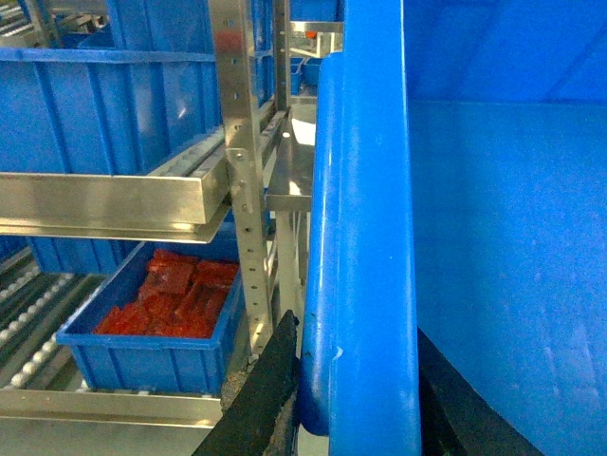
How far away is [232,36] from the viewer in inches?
18.91

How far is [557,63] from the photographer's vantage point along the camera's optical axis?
261 millimetres

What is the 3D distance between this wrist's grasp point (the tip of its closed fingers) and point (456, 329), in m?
0.151

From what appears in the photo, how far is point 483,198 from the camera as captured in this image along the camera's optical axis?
25.6 centimetres

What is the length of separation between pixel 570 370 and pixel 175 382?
872mm

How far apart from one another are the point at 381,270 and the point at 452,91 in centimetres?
23.9

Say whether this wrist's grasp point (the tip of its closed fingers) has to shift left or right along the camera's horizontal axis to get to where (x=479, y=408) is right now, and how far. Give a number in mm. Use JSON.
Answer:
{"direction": "right", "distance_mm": 20}

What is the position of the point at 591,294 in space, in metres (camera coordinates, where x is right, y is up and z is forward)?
(0.170, -0.036, 0.234)

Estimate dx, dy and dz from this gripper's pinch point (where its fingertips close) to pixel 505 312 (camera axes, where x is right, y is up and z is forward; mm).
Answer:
(107, -23, 130)

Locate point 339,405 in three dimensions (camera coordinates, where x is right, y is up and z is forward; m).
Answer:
(0.004, -0.029, 0.066)

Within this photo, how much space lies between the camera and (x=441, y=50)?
0.790 feet

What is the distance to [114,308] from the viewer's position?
1008 millimetres

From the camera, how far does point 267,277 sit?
814mm

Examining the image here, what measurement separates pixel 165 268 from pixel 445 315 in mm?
1048

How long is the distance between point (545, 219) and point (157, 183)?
1.485 feet

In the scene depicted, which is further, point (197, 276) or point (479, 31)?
point (197, 276)

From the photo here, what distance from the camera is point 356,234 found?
0.250ft

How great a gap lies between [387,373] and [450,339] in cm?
17.6

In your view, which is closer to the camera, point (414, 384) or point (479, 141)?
point (414, 384)

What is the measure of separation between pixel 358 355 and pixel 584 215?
0.252 metres

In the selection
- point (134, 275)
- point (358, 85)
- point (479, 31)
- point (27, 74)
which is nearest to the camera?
point (358, 85)

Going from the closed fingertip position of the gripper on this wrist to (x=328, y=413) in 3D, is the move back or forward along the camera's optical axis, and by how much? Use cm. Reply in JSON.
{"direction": "back", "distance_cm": 3.0}

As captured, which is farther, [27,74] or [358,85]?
[27,74]

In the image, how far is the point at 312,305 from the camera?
80 mm

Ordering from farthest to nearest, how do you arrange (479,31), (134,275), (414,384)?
(134,275), (479,31), (414,384)

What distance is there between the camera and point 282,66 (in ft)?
3.435

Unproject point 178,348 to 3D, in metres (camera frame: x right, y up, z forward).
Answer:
(-0.290, -0.243, 0.828)
